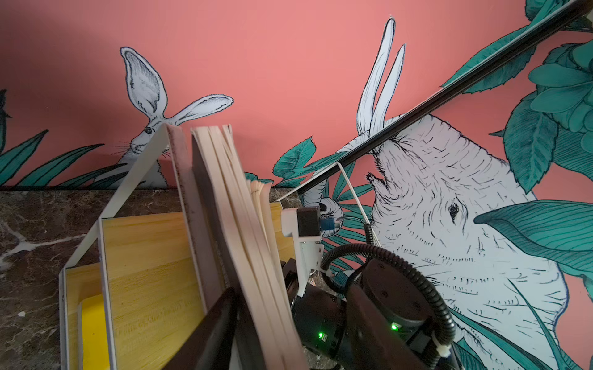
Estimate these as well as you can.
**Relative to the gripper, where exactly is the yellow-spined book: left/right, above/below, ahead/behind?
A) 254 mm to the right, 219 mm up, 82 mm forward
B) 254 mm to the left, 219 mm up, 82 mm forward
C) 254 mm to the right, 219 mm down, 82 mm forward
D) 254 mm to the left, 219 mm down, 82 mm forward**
D) 254 mm to the left, 219 mm down, 82 mm forward

